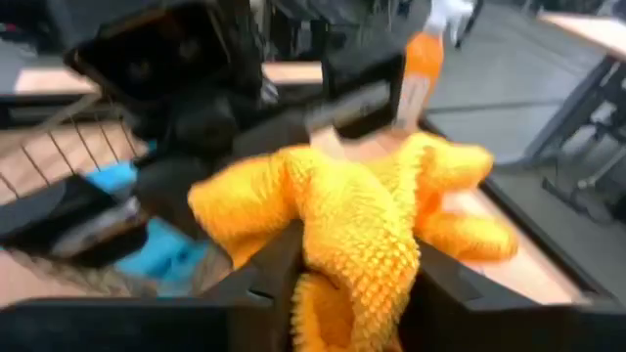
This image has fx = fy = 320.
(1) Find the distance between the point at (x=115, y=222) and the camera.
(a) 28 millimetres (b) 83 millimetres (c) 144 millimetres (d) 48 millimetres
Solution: c
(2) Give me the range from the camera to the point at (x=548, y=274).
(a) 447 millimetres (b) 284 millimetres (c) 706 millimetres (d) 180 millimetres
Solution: a
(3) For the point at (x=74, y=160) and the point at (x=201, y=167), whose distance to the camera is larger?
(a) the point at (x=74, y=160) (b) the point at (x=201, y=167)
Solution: a
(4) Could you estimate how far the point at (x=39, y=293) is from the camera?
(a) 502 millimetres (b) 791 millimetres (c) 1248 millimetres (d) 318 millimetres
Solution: d
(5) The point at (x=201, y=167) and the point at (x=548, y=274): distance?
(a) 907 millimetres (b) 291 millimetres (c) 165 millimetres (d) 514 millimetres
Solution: d
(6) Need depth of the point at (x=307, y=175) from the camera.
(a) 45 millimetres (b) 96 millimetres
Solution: b
